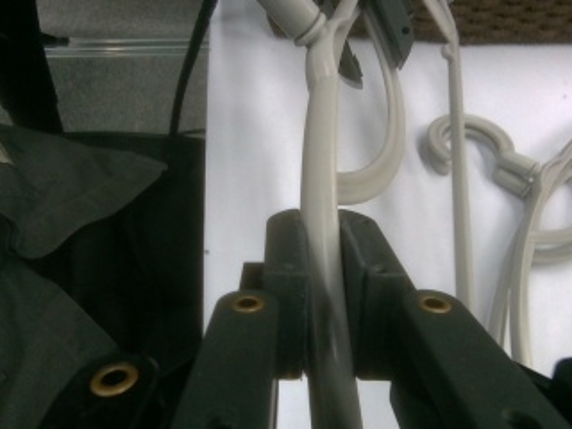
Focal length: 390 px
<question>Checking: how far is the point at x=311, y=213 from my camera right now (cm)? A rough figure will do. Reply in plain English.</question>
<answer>The distance between the lens and the point at x=311, y=213 is 10 cm.</answer>
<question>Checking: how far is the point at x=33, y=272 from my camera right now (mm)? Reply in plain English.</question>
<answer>The range from the camera to the point at x=33, y=272 is 281 mm.</answer>
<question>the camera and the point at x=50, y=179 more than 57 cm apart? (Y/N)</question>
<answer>N</answer>
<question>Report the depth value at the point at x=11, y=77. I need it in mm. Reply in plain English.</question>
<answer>The estimated depth of the point at x=11, y=77 from the camera is 413 mm.</answer>
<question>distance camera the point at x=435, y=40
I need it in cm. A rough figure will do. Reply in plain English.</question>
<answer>The camera is separated from the point at x=435, y=40 by 38 cm.</answer>
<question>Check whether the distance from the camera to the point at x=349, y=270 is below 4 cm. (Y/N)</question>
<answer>N</answer>
